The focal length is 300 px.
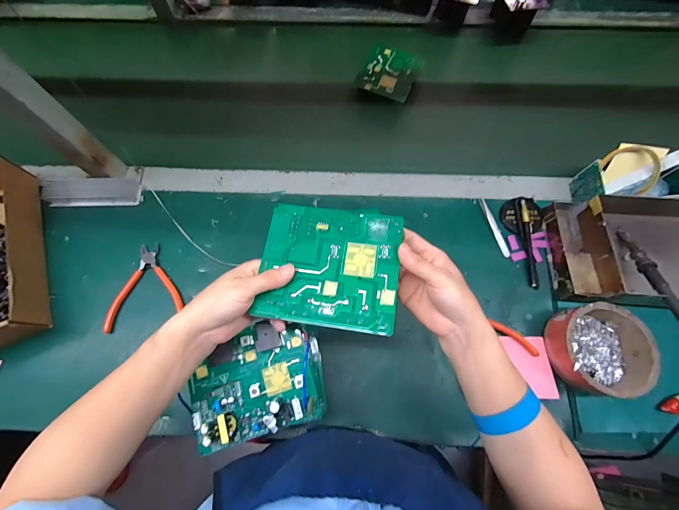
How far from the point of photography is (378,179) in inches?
22.06

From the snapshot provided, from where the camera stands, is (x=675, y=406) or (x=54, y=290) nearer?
(x=675, y=406)

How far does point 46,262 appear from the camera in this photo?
50.0 centimetres

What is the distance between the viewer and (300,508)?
20.9cm

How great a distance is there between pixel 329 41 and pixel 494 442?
2.657ft

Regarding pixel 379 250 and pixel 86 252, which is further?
pixel 86 252

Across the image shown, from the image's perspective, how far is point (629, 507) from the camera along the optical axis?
0.710m

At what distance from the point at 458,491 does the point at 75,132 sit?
65.3 centimetres

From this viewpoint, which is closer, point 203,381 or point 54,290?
point 203,381

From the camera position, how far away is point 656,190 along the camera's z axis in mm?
501

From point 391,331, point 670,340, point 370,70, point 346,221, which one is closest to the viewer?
point 391,331

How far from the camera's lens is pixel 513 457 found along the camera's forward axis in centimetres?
27.3

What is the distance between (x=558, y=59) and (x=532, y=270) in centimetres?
50.5

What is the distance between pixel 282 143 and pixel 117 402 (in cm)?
55.7

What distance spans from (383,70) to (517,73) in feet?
0.970

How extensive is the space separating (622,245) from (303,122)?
2.064ft

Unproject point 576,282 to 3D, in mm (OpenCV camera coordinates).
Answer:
(356, 41, 456)

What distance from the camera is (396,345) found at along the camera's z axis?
1.535 feet

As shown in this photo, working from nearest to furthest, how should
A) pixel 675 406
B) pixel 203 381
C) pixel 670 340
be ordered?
pixel 203 381
pixel 675 406
pixel 670 340

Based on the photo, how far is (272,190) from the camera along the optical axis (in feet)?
1.837

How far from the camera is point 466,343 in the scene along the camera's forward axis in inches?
11.01

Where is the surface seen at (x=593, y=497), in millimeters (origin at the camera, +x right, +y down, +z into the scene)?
(220, 209, 264)

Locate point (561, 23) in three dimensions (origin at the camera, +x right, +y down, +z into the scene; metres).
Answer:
(0.501, -0.522, 0.687)
